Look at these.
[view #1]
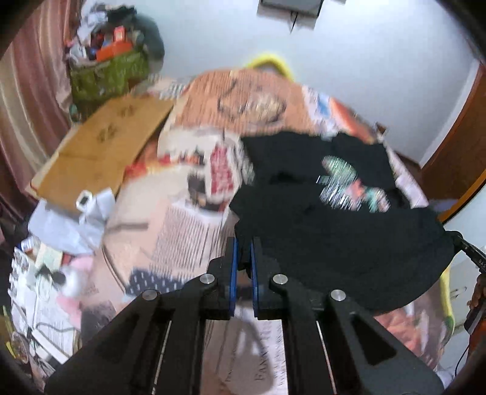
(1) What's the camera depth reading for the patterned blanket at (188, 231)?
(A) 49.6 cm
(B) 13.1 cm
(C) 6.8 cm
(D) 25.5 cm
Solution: (D)
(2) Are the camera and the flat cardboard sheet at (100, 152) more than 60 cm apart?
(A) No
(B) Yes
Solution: (A)
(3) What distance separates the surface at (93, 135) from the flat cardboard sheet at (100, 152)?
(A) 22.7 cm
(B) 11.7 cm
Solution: (B)
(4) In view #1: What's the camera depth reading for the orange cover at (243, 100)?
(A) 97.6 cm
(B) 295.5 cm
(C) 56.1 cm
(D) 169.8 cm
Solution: (C)
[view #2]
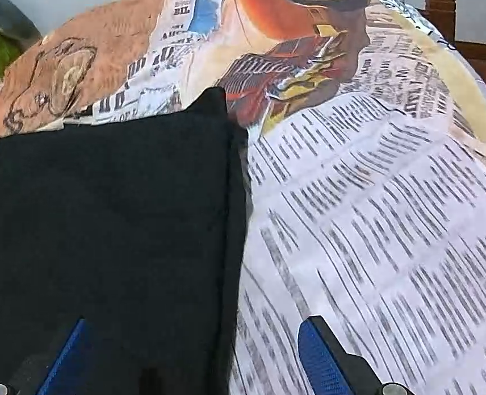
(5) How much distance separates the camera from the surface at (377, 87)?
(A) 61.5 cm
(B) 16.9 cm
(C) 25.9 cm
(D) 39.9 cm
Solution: (C)
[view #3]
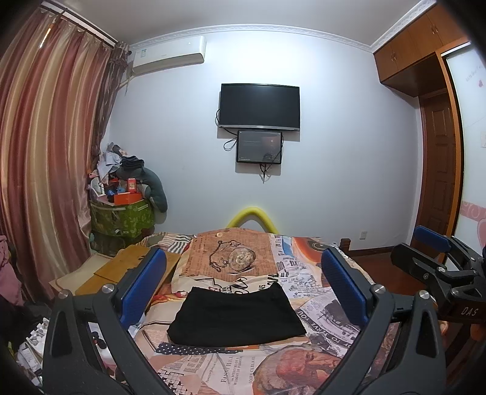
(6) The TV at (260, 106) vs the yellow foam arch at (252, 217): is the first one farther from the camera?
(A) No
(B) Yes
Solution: (A)
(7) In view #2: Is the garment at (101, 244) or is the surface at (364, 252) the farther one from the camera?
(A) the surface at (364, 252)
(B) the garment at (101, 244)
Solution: (B)
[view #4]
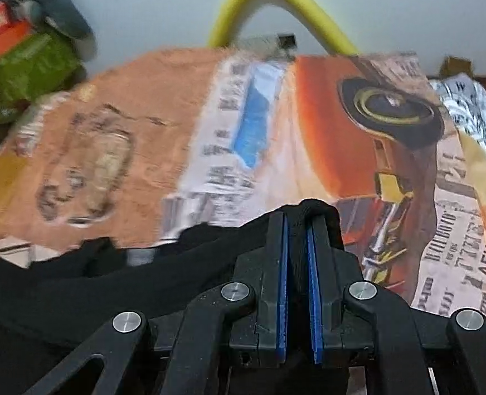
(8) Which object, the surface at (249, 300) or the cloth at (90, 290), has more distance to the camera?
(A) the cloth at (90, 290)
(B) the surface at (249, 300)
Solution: (A)
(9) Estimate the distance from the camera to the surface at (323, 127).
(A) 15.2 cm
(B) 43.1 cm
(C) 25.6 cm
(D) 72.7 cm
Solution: (B)
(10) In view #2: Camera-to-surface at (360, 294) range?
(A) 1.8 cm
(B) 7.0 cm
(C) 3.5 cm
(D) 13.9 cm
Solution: (D)
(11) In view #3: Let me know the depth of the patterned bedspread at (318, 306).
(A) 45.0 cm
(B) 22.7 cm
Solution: (A)
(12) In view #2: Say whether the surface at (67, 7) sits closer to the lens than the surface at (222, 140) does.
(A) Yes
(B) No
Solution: (B)
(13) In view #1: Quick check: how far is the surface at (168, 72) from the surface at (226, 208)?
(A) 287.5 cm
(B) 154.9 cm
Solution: (B)
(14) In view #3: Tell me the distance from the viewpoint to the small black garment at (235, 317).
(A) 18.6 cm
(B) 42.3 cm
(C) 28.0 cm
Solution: (B)
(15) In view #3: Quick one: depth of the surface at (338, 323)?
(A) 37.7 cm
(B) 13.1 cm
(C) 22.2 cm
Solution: (A)
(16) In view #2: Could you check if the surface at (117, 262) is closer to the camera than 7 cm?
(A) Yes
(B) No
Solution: (B)
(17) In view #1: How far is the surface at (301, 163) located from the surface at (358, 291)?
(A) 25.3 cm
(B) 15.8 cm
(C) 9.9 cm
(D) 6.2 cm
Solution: (A)
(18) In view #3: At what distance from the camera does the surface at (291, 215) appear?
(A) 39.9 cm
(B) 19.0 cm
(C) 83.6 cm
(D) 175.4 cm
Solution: (D)
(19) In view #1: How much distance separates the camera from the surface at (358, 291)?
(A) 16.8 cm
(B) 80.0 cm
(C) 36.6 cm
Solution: (A)
